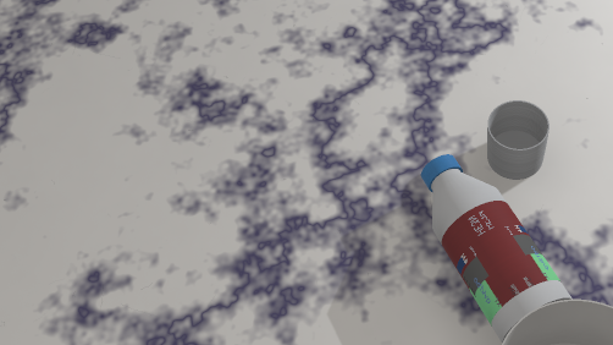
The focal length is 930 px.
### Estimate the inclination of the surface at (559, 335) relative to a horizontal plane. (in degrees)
87 deg

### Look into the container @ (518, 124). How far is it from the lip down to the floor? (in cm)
3.9 cm

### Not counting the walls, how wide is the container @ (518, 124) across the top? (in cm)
4.5 cm

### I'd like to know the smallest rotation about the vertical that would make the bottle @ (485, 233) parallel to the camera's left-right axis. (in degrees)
66 deg

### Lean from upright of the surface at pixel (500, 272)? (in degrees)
67 deg

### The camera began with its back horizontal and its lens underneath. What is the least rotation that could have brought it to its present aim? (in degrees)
33 deg

